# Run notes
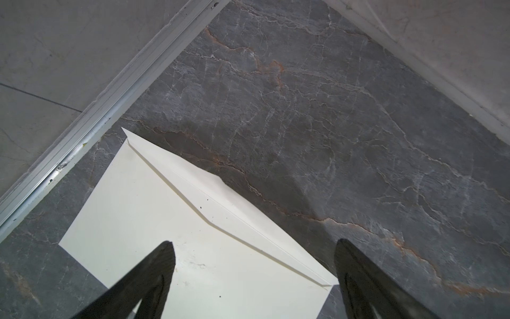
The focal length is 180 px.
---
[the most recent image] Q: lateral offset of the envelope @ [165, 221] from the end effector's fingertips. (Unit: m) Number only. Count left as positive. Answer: 0.078
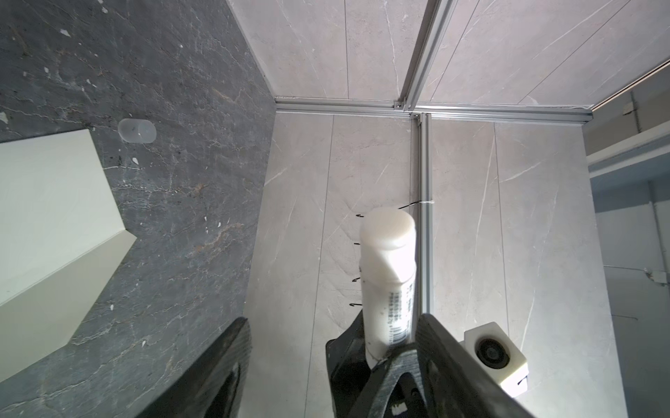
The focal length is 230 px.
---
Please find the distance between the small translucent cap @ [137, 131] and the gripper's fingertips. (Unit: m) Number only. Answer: 0.303
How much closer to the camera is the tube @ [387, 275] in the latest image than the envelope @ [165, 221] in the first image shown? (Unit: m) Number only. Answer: 0.067
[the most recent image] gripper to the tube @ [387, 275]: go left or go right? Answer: right
